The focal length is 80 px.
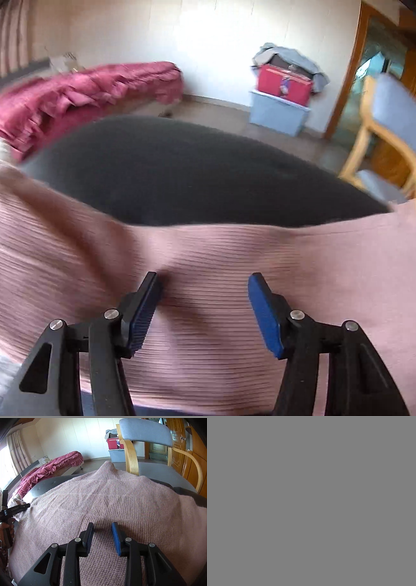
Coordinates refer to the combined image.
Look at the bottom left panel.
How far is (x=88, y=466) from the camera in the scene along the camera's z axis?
6.227 feet

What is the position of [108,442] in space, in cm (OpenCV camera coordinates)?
(15.4, -140.1, 139.9)

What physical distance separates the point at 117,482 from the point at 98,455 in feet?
7.726

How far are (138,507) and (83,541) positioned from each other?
0.115m

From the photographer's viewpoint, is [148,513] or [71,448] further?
[71,448]

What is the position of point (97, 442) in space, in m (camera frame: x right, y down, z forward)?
(-0.138, -1.751, 1.774)

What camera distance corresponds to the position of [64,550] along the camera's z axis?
6.5cm

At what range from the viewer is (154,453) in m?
1.859

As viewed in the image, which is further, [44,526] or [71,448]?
[71,448]

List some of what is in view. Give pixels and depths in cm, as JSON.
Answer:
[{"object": "pink ribbed knit sweater", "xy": [110, 502], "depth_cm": 16.6}, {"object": "dark table", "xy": [42, 486], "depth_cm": 37.5}, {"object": "crimson cover", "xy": [51, 468], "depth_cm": 95.8}]

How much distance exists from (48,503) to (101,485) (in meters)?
0.183

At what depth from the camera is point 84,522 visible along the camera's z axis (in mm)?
146

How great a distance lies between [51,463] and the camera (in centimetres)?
115.6

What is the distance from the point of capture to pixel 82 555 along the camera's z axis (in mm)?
65

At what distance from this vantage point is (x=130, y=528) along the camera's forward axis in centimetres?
11.9

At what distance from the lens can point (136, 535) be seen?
0.108 meters

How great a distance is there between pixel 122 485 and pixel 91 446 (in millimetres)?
2389

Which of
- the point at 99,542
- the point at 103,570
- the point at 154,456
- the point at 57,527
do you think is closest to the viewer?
the point at 103,570
